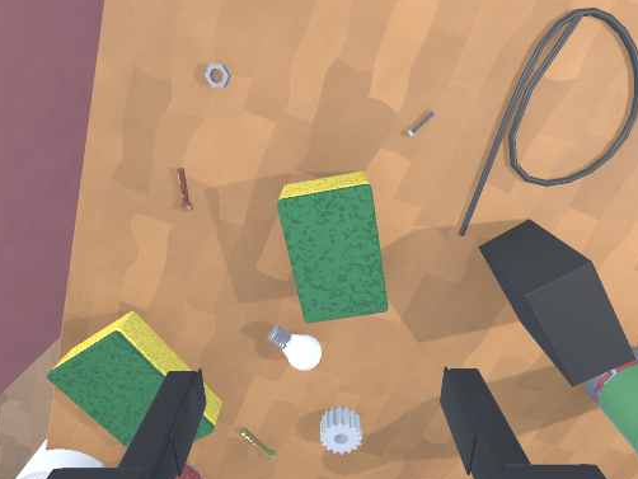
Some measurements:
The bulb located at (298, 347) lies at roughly 0.295 m from the camera.
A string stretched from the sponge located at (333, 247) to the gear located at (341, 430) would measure 0.180 m.
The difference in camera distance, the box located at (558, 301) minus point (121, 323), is -0.075 m.
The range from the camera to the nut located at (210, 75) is 0.238 m.
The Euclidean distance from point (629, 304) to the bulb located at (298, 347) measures 0.258 m.
